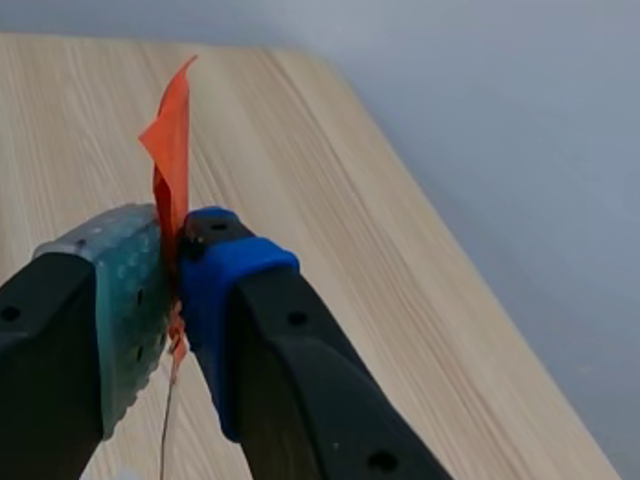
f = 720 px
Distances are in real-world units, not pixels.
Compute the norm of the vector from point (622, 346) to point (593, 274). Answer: Roughly 136 mm.
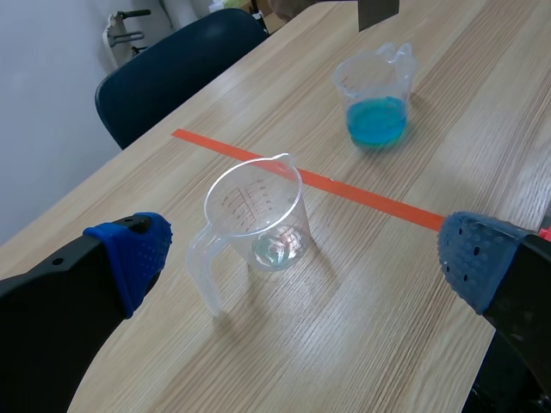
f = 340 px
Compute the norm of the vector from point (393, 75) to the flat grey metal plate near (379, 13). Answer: Roughly 113 mm.
